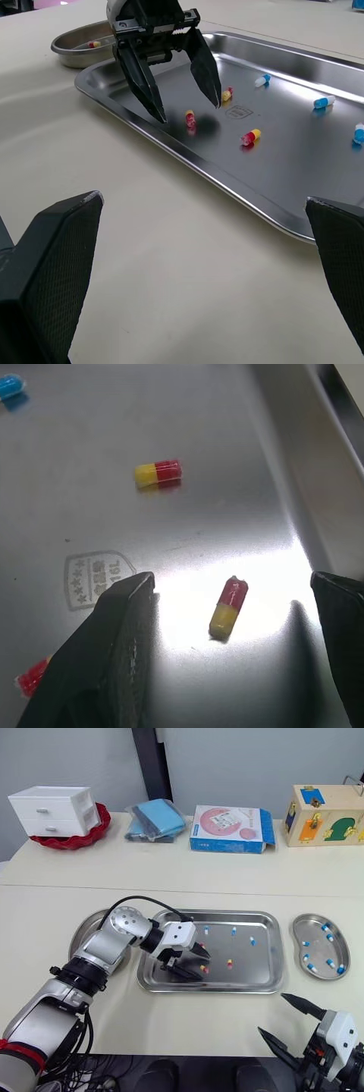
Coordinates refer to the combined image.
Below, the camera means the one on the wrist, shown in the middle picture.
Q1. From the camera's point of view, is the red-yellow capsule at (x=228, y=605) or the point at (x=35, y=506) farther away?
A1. the point at (x=35, y=506)

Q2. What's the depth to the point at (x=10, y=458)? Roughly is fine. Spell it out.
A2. fourteen centimetres

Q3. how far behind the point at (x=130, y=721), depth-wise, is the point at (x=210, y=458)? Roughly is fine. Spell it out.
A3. seven centimetres

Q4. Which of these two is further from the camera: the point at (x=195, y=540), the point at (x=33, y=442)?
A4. the point at (x=33, y=442)

